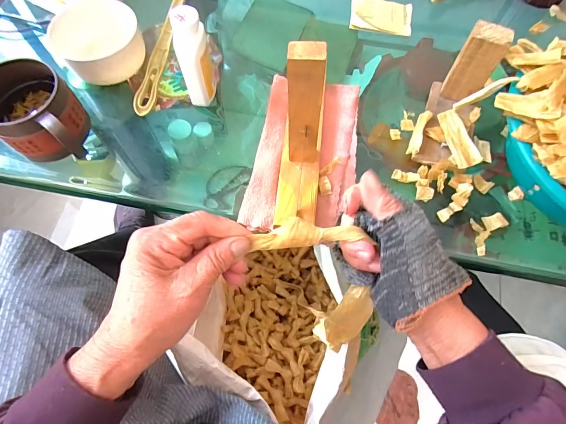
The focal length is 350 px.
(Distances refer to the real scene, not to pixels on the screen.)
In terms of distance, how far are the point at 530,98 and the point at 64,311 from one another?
54.6 centimetres

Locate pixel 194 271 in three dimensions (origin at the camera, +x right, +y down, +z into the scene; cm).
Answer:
(-6.0, 4.0, 23.8)

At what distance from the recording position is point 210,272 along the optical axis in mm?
239

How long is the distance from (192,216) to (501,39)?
389 millimetres

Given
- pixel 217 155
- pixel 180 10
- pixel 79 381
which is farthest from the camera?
pixel 217 155

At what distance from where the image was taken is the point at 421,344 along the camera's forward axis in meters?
0.264

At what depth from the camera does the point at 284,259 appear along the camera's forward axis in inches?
29.35

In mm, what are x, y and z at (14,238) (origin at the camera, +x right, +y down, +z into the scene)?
(-317, 31, 411)

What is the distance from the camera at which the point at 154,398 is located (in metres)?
0.420

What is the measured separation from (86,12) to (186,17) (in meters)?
0.213

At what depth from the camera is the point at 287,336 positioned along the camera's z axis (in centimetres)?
68.1

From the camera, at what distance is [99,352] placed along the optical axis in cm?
21.9

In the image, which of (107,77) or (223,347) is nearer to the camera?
(107,77)

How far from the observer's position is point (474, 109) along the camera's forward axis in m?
0.451

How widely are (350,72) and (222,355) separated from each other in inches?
27.19

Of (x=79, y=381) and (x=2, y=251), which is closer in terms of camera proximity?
(x=79, y=381)

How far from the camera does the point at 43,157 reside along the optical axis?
0.419 meters

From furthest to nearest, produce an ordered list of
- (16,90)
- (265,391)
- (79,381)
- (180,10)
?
(265,391), (16,90), (180,10), (79,381)

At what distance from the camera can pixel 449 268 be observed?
9.77 inches

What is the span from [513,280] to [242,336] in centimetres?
66.7

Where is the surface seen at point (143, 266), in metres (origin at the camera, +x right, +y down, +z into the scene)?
(-0.090, 0.035, 0.225)

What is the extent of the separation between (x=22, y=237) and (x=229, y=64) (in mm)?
626

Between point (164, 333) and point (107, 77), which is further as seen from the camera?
point (107, 77)
